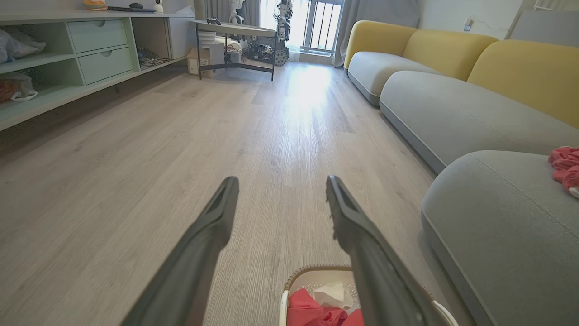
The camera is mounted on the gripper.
Q: How far is pixel (252,126) located from pixel (443,40), in inches?
A: 76.6 in.
Q: Using depth, how far is pixel (480,143) from pixel (248,177), in inches?
A: 35.6 in.
Q: Is it the case that pixel (69,190) is closer to the camera than pixel (443,40)? (yes/no)
A: Yes.
Q: please estimate depth for pixel (410,97)
Measure in inches.
A: 51.8 in.
Q: From where this photo was taken, how far away is pixel (252,126), in inches?
A: 53.4 in.
